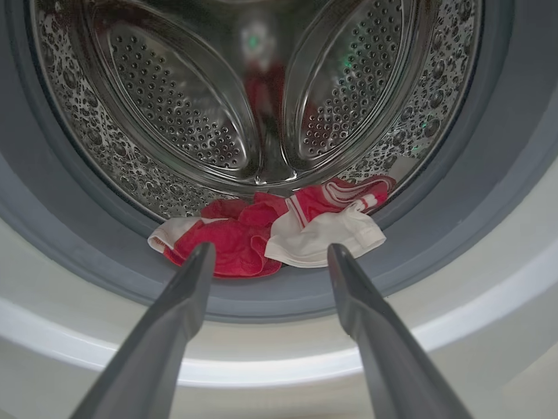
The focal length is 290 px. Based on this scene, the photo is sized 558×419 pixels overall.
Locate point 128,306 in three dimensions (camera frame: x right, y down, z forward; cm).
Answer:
(-12.9, 8.4, 23.5)

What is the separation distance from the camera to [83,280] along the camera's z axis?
0.683ft

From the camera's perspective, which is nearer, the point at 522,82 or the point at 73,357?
the point at 522,82

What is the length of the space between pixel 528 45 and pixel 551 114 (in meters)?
0.039

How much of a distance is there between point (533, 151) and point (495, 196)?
0.103 feet

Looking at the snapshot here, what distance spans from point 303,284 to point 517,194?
0.168m

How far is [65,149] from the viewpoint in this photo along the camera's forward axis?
0.674 ft

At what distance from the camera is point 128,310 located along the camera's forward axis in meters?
0.236

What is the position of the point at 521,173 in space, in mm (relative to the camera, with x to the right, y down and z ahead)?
(143, -22, 166)

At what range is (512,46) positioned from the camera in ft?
0.525

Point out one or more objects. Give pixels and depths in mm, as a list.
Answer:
- white front-loading washing machine (484, 261): 220 mm

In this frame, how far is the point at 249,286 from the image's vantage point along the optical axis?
25.4cm

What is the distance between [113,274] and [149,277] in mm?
26

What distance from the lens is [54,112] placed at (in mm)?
208

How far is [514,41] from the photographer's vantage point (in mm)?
158

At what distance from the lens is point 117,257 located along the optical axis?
20.7 cm
